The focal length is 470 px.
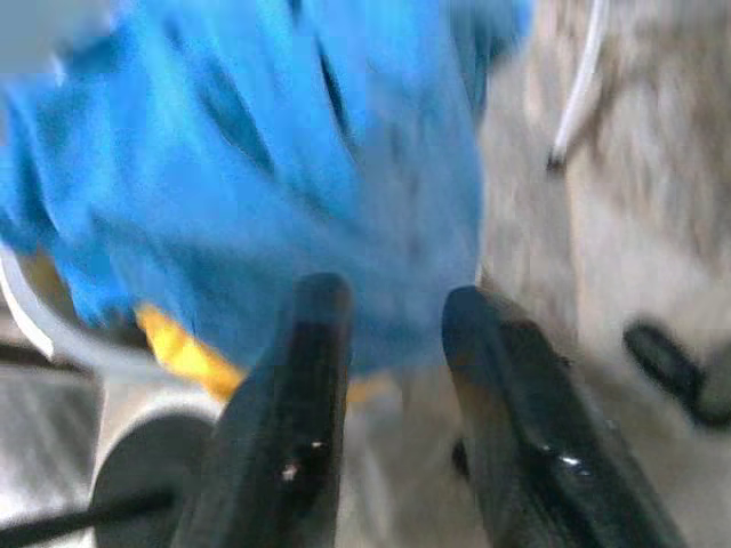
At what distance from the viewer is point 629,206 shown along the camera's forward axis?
80.5 cm

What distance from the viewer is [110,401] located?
90.6 cm

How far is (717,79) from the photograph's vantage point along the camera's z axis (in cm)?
84.9

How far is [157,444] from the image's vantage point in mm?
834

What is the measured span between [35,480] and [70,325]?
868 millimetres

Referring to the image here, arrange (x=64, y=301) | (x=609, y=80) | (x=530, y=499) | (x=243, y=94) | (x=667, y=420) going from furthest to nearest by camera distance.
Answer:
(x=609, y=80) > (x=667, y=420) > (x=64, y=301) > (x=243, y=94) > (x=530, y=499)

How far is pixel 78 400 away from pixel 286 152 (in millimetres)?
998

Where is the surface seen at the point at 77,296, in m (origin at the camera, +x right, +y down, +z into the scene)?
(-0.165, 0.012, 0.255)

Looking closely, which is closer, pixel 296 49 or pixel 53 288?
pixel 296 49

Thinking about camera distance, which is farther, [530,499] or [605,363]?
[605,363]

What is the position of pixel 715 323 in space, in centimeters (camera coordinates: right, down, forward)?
(55.6, 7.7, 72.7)

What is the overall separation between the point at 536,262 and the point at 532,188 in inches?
5.59

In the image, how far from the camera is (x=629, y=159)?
0.829 meters

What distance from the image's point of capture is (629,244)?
78.4 cm

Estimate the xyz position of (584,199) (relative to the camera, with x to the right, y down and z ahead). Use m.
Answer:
(0.388, -0.138, 0.821)

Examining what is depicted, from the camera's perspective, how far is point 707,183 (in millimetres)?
795

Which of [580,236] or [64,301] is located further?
[580,236]

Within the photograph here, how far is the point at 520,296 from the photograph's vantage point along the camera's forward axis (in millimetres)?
790

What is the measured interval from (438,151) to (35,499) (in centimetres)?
107.4

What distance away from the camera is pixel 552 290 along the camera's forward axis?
784mm

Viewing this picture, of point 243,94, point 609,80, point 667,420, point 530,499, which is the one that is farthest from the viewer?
point 609,80

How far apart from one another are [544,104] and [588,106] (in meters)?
0.083
